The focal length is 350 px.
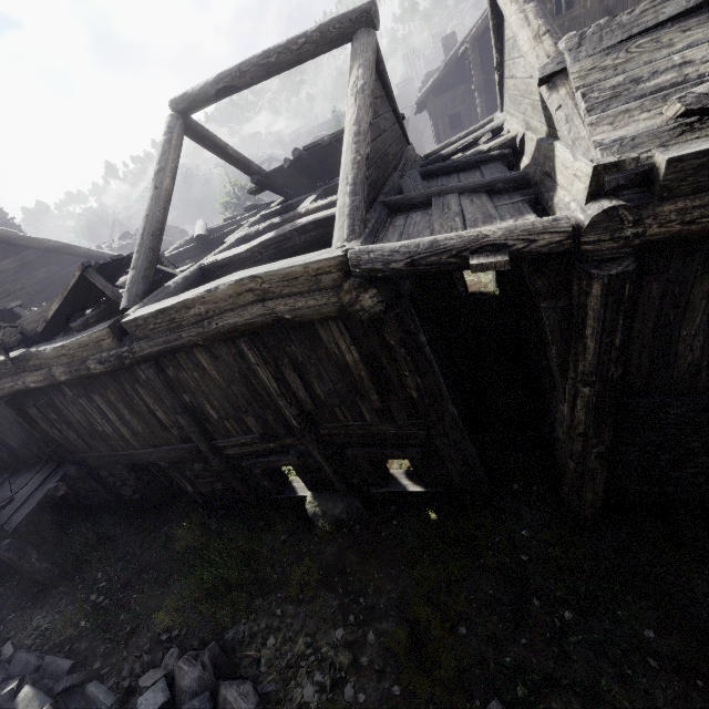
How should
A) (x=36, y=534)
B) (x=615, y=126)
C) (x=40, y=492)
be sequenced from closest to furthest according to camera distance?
(x=615, y=126), (x=40, y=492), (x=36, y=534)

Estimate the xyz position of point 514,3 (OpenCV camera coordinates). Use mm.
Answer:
(2337, -5119, 5176)

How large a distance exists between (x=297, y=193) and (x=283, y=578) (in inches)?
470

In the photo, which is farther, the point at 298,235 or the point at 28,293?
the point at 28,293

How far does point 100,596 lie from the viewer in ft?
25.5

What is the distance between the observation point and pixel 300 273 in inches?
185

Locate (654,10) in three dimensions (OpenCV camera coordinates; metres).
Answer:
(3.31, -3.80, 3.92)

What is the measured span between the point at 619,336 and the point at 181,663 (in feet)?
24.5

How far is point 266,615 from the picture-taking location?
20.0 feet

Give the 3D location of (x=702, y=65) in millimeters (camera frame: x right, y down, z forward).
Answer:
(3488, -2889, 3549)

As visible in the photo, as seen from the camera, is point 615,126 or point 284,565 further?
point 284,565

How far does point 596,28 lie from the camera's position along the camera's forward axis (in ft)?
13.7

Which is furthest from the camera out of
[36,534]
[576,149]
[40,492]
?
[36,534]

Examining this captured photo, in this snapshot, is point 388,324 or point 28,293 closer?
point 388,324

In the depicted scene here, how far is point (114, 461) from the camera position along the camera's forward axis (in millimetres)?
8797

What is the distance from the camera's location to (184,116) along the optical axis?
8422 millimetres

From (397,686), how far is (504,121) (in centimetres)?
1150

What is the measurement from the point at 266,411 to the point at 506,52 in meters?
8.46

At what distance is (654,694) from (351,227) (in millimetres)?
6640

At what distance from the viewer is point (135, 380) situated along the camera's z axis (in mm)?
6938

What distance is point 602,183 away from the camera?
3619 millimetres

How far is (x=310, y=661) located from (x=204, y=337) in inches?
204

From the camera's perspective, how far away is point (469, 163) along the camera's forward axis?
7.36 m
